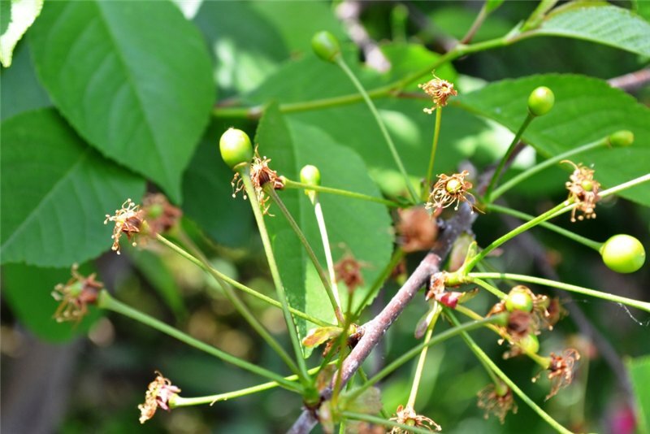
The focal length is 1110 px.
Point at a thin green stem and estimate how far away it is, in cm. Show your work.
Pixel: (275, 274)
Endpoints: (244, 168), (307, 381)
Apparent size = √((307 - 244)² + (381 - 168)²) = 222 px
Actual size ≈ 3.1 cm
Depth = focal length × actual size / apparent size = 1110 × 3.1 / 222 = 15.5 cm
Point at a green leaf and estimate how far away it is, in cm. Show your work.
Pixel: (336, 210)
Endpoints: (275, 106), (344, 305)
Apparent size = √((344 - 275)² + (305 - 106)²) = 211 px
Actual size ≈ 3.9 cm
Depth = focal length × actual size / apparent size = 1110 × 3.9 / 211 = 20.5 cm
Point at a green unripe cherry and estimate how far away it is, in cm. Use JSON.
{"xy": [623, 253], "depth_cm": 16.5}
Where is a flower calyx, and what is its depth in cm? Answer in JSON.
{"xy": [582, 191], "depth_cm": 16.9}
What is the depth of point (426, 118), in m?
0.26
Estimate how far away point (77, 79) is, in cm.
22.4
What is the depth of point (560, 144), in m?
0.21
